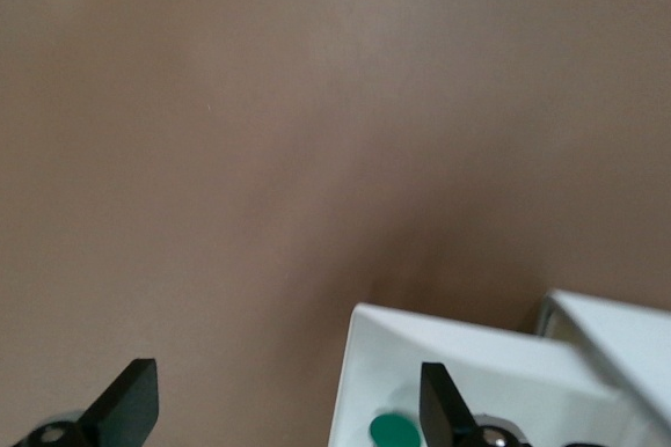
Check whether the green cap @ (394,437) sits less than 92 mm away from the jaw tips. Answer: no
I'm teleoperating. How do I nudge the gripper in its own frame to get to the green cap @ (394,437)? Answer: right by 65 mm, down by 126 mm, forward by 151 mm
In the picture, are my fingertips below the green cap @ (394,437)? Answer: no
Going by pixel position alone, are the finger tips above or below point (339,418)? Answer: above
